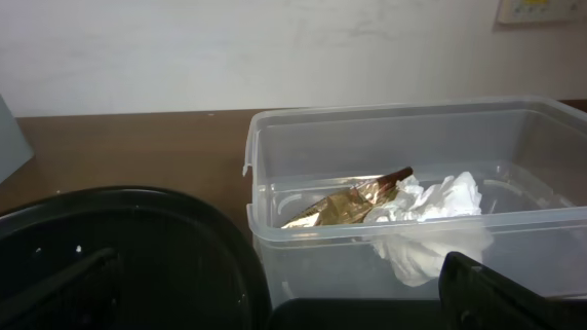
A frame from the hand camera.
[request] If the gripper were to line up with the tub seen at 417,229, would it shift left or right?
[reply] right
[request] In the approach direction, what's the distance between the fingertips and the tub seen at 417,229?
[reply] 89 mm
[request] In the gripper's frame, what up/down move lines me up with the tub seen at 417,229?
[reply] down 58 mm
